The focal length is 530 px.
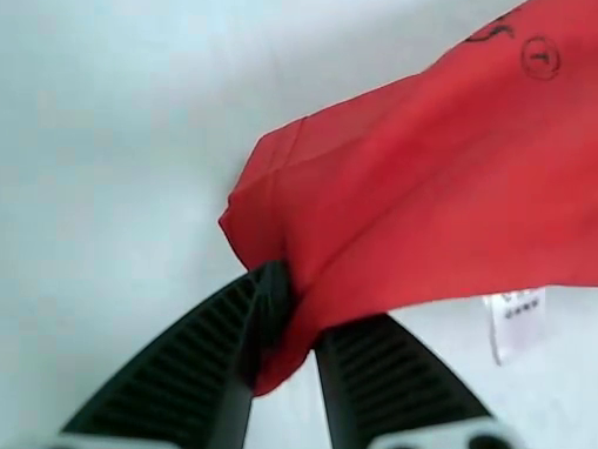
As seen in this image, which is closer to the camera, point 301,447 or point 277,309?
point 277,309

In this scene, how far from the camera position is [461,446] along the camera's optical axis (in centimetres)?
7.7

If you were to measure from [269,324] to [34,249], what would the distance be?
14.6cm

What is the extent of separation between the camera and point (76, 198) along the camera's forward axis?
216mm

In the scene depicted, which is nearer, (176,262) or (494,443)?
(494,443)

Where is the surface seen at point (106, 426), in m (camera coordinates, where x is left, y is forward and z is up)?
(0.029, 0.083, -0.030)

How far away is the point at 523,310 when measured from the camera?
8.11 inches

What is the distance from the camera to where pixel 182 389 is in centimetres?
9.0

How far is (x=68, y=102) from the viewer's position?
206 millimetres

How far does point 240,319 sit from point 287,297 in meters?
0.020

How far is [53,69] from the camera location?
0.203m

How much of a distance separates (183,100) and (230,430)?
0.142 m

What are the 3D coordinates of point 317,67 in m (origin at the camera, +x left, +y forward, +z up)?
(-0.007, 0.199, 0.059)

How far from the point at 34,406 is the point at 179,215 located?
0.116 metres

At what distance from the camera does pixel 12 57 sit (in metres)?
0.203

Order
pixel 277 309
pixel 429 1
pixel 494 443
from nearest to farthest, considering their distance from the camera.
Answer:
pixel 494 443 < pixel 277 309 < pixel 429 1

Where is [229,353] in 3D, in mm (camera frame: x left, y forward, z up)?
(13, 101, -24)

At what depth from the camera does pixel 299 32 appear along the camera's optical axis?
197mm

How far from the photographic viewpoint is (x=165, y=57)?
0.659 ft

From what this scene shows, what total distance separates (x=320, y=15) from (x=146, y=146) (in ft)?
0.273

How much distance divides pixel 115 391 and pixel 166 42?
0.147 metres

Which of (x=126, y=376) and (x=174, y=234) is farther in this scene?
(x=174, y=234)

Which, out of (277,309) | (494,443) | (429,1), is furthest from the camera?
(429,1)
